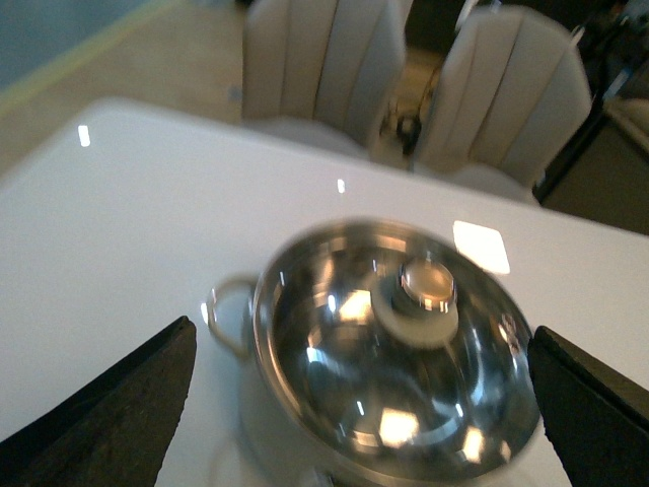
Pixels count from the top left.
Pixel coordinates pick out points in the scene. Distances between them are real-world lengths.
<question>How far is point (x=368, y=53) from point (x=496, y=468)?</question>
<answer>46.9 in</answer>
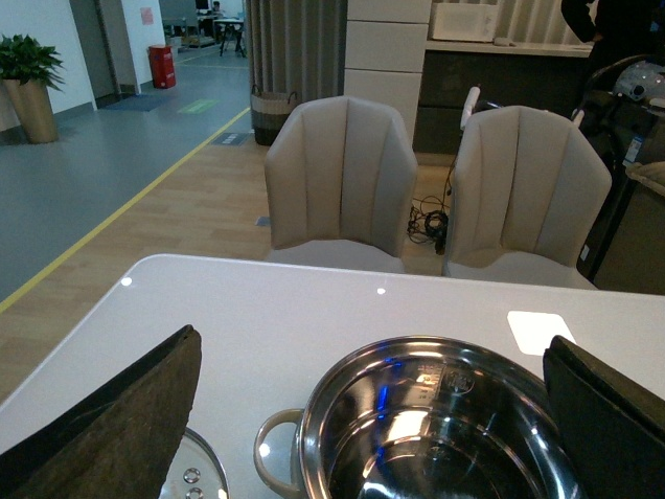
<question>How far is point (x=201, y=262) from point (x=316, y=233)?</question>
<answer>28.7 in</answer>
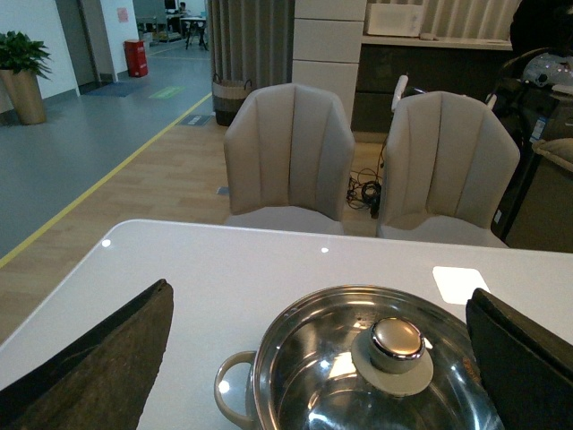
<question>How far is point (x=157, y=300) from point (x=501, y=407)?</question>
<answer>3.5 in</answer>
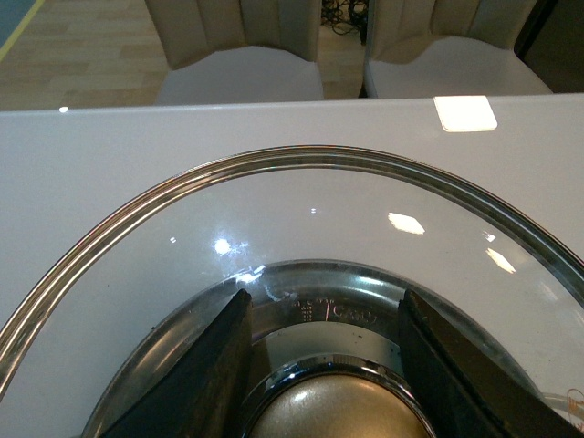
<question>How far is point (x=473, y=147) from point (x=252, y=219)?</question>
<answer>15.3 in</answer>
